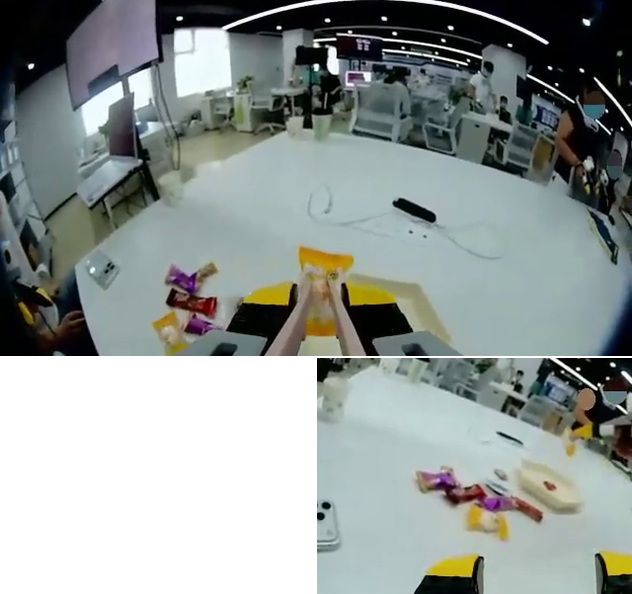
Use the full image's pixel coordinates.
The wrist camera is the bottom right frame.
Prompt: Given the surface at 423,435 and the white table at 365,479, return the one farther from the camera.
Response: The surface at 423,435.

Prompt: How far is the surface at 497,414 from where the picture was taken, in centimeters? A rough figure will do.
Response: 121 centimeters.

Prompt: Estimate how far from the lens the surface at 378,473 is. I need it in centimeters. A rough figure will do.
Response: 36 centimeters.

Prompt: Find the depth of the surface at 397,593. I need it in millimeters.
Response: 206 millimeters.

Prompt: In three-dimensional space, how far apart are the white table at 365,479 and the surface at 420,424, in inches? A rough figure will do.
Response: 13 inches.

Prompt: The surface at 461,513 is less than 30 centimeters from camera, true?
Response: No.

